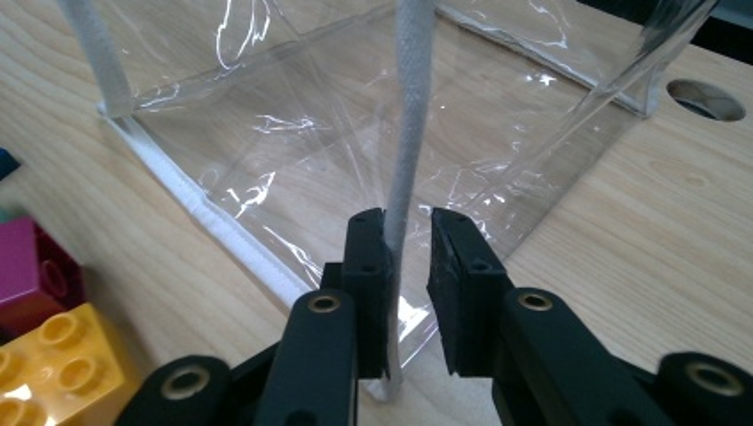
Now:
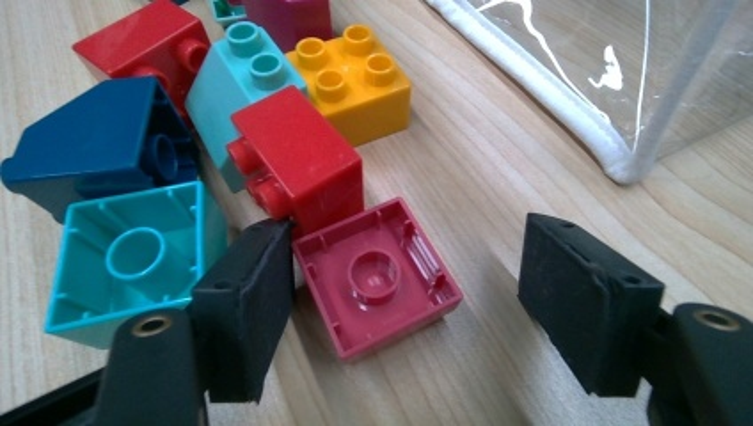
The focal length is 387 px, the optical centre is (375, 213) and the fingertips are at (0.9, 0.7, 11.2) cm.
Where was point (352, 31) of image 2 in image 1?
[52, 324]
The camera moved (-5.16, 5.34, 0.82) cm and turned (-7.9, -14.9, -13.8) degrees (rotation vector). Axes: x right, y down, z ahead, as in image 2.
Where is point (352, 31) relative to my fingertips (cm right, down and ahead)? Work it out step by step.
Match in image 1: (52, 324)
Lens distortion: small
Corrected for the turn = (52, 324) rotated by (7.9, 14.9, 13.8) degrees = (190, 201)
Disparity in y = 201 - 31 = 170 px
Pixels from centre = 201 - 213 = -12 px
Depth = (focal length · move down - pixels from centre · move ahead) / disparity = (387 · 5.34 - (-12) · 0.82) / 170 = (2066.58 - (-9.84)) / 170 = 2076.42 / 170 = 12.2 cm
Right of the camera = (x - centre x) · depth / focal length = (352 - 375) · 12.2 / 387 = -0.7 cm
Down from the camera = (y - centre y) · depth / focal length = (31 - 213) · 12.2 / 387 = -5.7 cm
From the fingertips = (right, down, depth) - fingertips = (-0.7, -5.7, 12.2) - (0.9, 0.7, 11.2) = (-1.6, -6.4, 1.0) cm
Between the fingers? no
